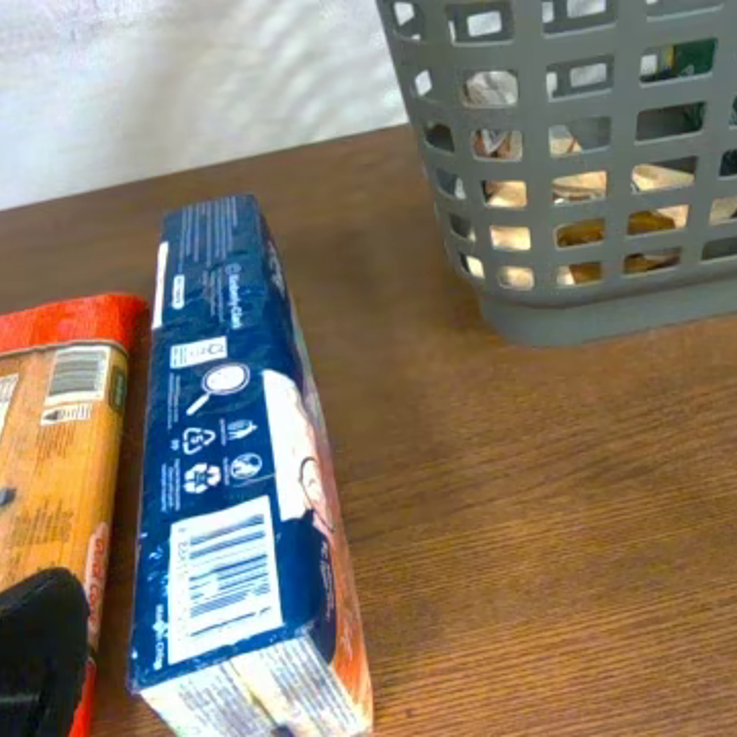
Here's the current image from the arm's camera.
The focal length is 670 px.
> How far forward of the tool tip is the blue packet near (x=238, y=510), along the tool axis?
Around 9.3 cm forward.
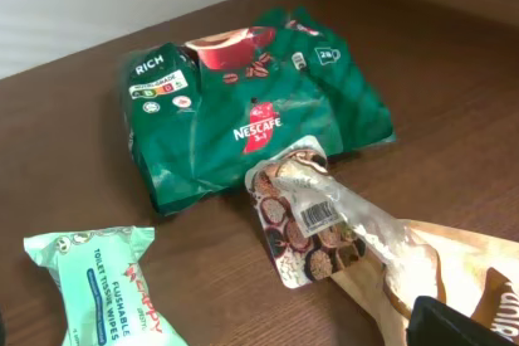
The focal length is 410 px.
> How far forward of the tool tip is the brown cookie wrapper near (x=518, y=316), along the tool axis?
Around 8.4 cm forward.
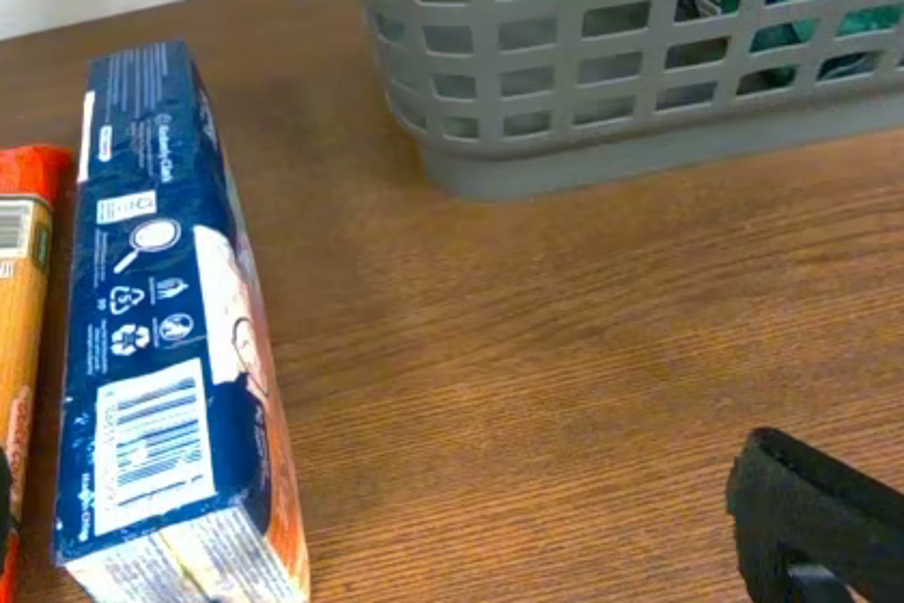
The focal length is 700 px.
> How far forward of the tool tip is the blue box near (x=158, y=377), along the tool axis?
Around 9.2 cm forward.
